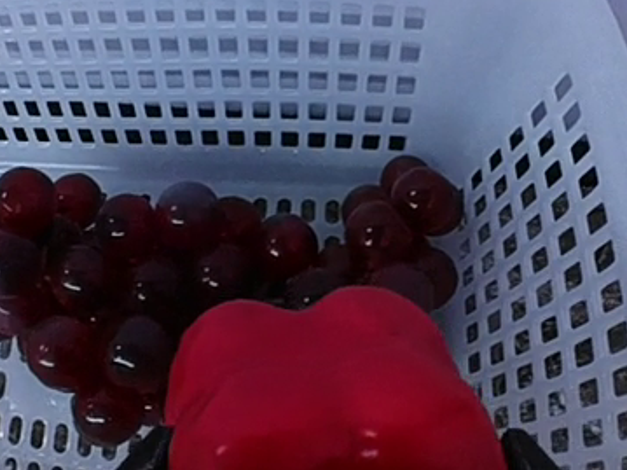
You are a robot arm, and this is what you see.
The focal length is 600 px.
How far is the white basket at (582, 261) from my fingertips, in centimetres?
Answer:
9 cm
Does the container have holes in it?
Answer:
Yes, many holes.
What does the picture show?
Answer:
A plastic basket with square holes holds dark red grapes, with a shiny bright red object in the foreground.
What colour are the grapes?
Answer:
The grapes are dark red.
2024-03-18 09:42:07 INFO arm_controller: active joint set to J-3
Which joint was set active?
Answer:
The active joint was set to J-3.
